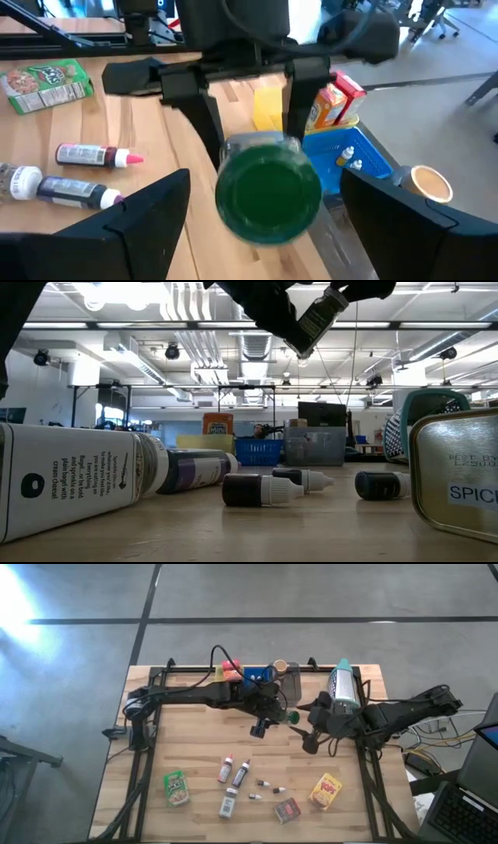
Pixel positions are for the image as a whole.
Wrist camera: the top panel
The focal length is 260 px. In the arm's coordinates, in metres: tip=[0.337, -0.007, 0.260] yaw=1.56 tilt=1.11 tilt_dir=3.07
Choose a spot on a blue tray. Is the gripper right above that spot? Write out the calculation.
Blue tray: at (323, 162)
Going straight down, the gripper lands at: (273, 182)
Gap right in the image ≈ 0.170 m
Gap up in the image ≈ 0.240 m
Image right, in the arm's axes = (cos(yaw), sin(yaw)) = (cos(1.56), sin(1.56)) = (0.011, 1.000)
Image up, in the arm's axes = (-sin(yaw), cos(yaw)) = (-1.000, 0.011)
Move = gap right · image right + gap up · image up = 0.170 · (0.011, 1.000) + 0.240 · (-1.000, 0.011) = (-0.238, 0.173) m
Target = tip + move = (0.337, -0.007) + (-0.238, 0.173) = (0.099, 0.166) m
Distance to move = √((-0.238)² + 0.173²) = 0.294 m
Lined up (within 0.02 m)? 0.294 ≥ 0.02, so no
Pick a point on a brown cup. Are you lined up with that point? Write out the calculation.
Brown cup: at (430, 185)
Going straight down, the gripper lands at: (273, 182)
Gap right in the image ≈ 0.264 m
Gap up in the image ≈ 0.128 m
Image right, in the arm's axes = (cos(yaw), sin(yaw)) = (cos(1.56), sin(1.56)) = (0.011, 1.000)
Image up, in the arm's axes = (-sin(yaw), cos(yaw)) = (-1.000, 0.011)
Move = gap right · image right + gap up · image up = 0.264 · (0.011, 1.000) + 0.128 · (-1.000, 0.011) = (-0.125, 0.265) m
Target = tip + move = (0.337, -0.007) + (-0.125, 0.265) = (0.212, 0.258) m
Distance to move = √((-0.125)² + 0.265²) = 0.293 m
Lined up (within 0.02 m)? 0.293 ≥ 0.02, so no
